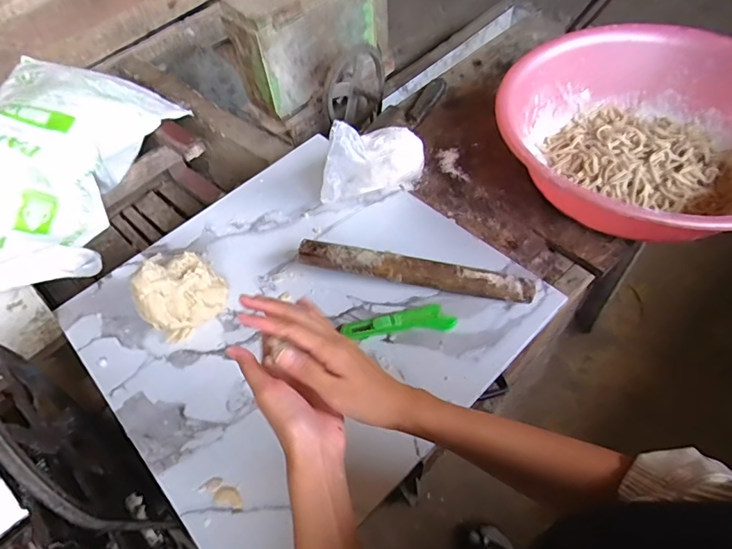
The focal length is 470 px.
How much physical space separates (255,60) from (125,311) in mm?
649

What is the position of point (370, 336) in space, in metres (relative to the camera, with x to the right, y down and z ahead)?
(0.006, 0.076, 0.582)

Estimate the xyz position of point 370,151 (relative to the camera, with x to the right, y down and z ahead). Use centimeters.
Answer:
(0.6, -17.4, 66.1)

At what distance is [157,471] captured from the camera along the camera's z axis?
51.6 centimetres

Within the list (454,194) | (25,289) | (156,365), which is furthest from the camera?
(25,289)

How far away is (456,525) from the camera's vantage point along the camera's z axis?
1.21 metres

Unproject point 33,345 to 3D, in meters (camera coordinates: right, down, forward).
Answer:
(-0.621, 0.133, 0.874)

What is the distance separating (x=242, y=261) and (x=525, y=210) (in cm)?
42.1

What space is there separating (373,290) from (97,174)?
0.75 meters

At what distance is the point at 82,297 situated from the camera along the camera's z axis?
665mm

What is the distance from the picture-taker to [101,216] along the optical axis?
101.2 centimetres

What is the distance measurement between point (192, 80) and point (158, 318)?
53.62 inches

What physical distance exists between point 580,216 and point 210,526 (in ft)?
1.85

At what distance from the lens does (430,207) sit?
27.28 inches

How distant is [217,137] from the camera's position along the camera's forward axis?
123.5 cm

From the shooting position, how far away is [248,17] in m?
0.95

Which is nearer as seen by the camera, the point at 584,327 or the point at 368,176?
the point at 368,176

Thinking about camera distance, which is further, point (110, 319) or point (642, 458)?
point (110, 319)

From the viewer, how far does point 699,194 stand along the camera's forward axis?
657 mm

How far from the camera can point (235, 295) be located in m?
0.64

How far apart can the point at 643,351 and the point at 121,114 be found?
1641 millimetres

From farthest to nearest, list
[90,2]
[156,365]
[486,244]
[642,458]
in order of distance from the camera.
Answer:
[90,2]
[486,244]
[156,365]
[642,458]

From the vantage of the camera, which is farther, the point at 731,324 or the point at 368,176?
the point at 731,324
